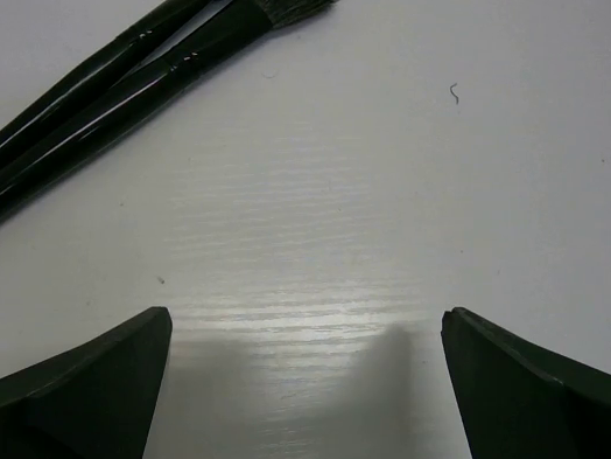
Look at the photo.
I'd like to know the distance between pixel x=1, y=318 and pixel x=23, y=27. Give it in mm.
108 mm.
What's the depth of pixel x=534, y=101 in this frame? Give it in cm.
21.2 cm.
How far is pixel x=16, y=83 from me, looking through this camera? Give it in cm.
16.9 cm.
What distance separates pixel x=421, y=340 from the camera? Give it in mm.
168 mm.
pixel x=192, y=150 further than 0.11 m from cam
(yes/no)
Yes.
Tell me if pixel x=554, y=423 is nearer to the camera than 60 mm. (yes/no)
No.
